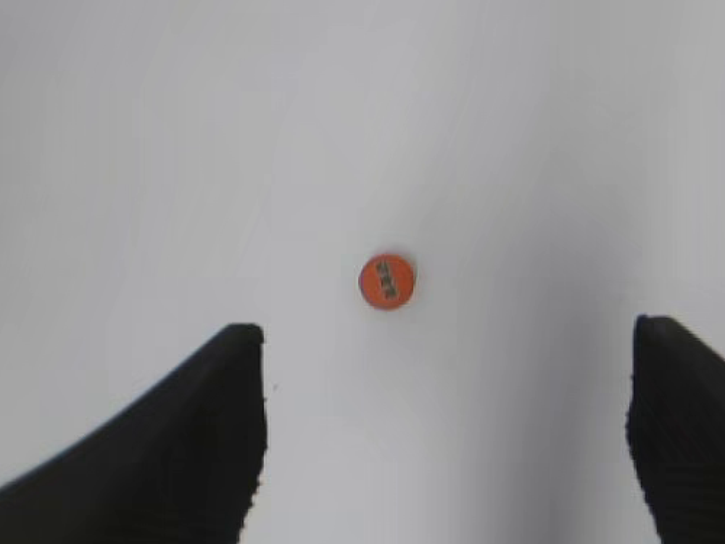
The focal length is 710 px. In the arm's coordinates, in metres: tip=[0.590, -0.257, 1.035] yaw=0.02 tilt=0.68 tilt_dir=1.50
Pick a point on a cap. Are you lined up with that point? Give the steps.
Cap: pixel (386, 280)
Spot straight below the gripper: (409, 397)
Offset right in the image ≈ -0.013 m
Offset up in the image ≈ 0.059 m
Image right, in the arm's axes = (cos(yaw), sin(yaw)) = (cos(0.02), sin(0.02)) = (1.000, 0.020)
Image up, in the arm's axes = (-sin(yaw), cos(yaw)) = (-0.020, 1.000)
Move = offset right · image right + offset up · image up = -0.013 · (1.000, 0.020) + 0.059 · (-0.020, 1.000) = (-0.014, 0.059) m
Target = tip + move = (0.590, -0.257) + (-0.014, 0.059) = (0.576, -0.198) m
Length of the move = √((-0.014)² + 0.059²) = 0.061 m
Lined up (within 0.02 m)? 0.061 ≥ 0.02, so no
